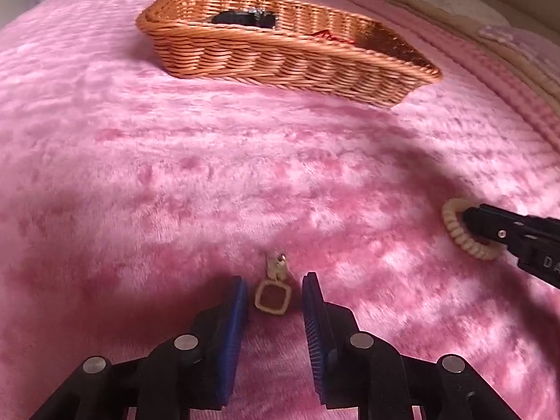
[request] Express the location of the small square pendant relative to the camera as a 3D vector in inches, with the axes being x right, y down, z forward.
[reply] [-0.1, 1.5, 4.9]
